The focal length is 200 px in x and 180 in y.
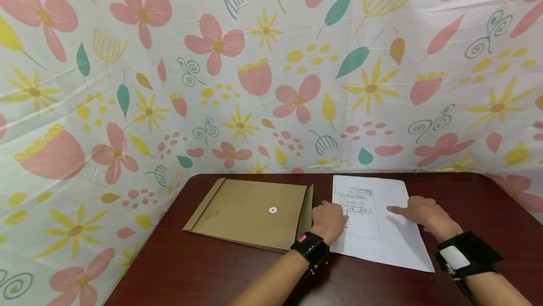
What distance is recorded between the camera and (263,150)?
681 mm

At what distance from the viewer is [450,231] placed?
13.62 inches

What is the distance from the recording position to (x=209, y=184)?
0.809 meters

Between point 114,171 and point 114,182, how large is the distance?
2.8 cm

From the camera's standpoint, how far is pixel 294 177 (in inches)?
30.30

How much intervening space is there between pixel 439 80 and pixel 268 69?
0.365m

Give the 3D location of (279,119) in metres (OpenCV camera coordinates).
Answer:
(0.044, -0.110, 0.590)

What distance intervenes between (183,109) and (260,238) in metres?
0.475

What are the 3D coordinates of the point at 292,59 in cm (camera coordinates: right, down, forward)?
(6.6, -24.0, 46.9)

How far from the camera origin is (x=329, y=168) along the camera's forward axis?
710mm

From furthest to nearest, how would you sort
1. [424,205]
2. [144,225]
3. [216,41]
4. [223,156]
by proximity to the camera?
[223,156]
[144,225]
[216,41]
[424,205]

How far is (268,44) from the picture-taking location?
0.445 meters

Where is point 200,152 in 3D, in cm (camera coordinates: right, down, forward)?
(-23.9, -0.2, 74.9)

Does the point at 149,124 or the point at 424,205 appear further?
the point at 149,124

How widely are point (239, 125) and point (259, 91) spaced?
140mm

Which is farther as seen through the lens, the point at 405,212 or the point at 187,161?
the point at 187,161

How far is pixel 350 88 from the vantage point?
0.484 metres

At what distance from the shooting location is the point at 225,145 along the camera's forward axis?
0.697 m

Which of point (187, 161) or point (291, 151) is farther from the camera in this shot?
point (187, 161)

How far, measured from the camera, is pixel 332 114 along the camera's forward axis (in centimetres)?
55.4

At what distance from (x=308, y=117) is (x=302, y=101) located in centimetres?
6.1

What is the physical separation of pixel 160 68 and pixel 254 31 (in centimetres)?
28.0

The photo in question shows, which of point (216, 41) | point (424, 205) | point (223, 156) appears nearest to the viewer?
point (424, 205)
